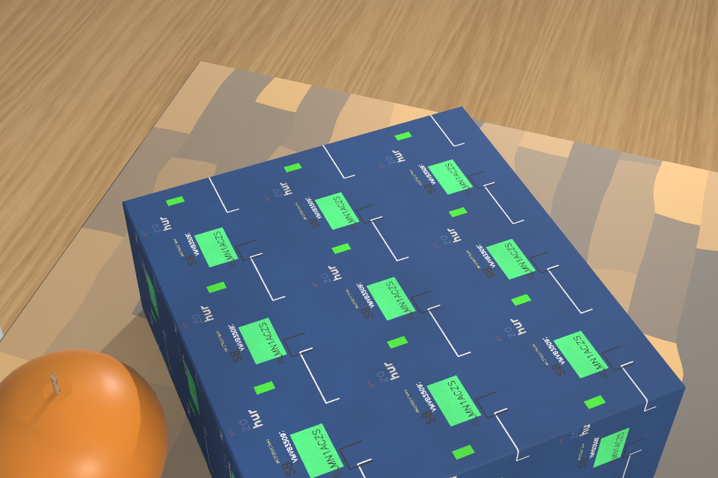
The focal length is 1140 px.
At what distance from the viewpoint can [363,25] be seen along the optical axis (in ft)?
6.614

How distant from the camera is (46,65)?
1.926 meters

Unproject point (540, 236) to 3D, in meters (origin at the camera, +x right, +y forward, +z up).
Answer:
(0.082, 0.514, 0.001)

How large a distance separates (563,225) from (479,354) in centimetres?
18.3

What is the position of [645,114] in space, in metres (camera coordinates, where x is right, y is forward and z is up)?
(0.466, 1.851, 0.203)

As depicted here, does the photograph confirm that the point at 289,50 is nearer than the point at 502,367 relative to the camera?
No

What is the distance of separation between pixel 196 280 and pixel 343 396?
8.9 centimetres

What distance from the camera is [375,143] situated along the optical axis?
1.832 ft

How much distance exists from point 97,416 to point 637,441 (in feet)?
0.726

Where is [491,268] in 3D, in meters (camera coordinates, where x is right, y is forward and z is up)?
(0.058, 0.500, -0.013)

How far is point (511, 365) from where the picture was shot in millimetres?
463

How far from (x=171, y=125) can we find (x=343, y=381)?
11.11 inches

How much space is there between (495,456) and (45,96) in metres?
1.575

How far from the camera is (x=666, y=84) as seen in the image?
1908 mm

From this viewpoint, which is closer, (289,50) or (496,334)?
(496,334)

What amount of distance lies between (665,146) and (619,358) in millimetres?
1397

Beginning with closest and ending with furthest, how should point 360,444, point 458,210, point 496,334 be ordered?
point 360,444
point 496,334
point 458,210

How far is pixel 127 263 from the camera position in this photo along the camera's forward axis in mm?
606

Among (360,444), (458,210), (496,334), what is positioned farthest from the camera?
(458,210)

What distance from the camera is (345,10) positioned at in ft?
6.723

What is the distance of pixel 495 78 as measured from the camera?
1913 mm

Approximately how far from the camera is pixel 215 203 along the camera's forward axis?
527 mm

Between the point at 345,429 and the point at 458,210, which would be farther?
the point at 458,210
